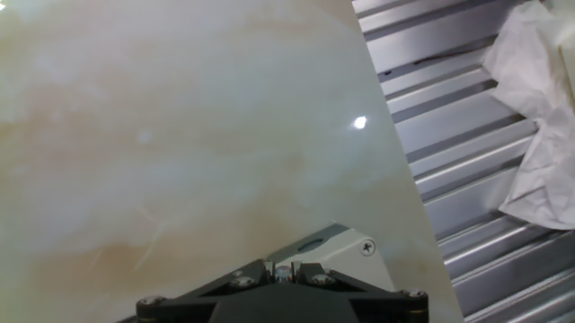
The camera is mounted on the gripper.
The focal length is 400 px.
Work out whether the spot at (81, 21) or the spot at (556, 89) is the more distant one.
spot at (556, 89)

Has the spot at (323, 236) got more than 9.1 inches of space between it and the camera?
yes

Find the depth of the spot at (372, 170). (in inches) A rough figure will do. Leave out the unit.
14

